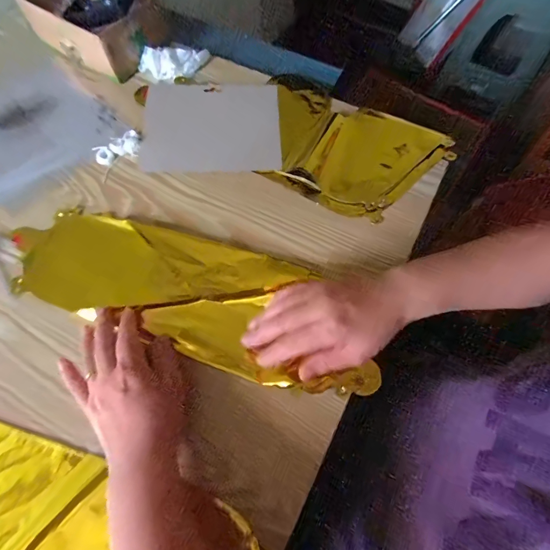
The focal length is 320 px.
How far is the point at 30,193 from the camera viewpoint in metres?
0.423

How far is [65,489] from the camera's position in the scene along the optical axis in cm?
28.9

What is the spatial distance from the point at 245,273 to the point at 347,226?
0.468 ft

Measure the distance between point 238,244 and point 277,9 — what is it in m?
0.358

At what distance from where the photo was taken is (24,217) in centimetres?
40.7

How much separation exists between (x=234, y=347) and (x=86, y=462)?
17.1 cm

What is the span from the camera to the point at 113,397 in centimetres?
27.2

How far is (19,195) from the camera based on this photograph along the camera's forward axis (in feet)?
1.387

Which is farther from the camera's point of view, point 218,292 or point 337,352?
point 218,292

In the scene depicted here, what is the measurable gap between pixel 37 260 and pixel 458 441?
463 millimetres

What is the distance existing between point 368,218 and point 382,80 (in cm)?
25.1

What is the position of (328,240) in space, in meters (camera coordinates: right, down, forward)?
(0.065, -0.042, 0.393)

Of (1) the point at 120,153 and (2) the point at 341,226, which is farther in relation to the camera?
(1) the point at 120,153

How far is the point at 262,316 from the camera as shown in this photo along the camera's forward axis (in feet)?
1.050

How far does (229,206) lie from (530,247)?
338mm

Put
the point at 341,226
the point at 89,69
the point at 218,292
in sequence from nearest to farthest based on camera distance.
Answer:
the point at 218,292
the point at 341,226
the point at 89,69

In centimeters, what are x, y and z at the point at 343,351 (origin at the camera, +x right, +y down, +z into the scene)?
(5.9, 6.7, 27.7)

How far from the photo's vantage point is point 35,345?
0.343 m

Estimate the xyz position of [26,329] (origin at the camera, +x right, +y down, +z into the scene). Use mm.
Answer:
(-273, 59, 350)

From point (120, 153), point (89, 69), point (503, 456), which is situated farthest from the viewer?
point (89, 69)

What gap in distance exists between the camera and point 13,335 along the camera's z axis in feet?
1.139

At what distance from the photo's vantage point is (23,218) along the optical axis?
0.405 metres

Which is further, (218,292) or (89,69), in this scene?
(89,69)
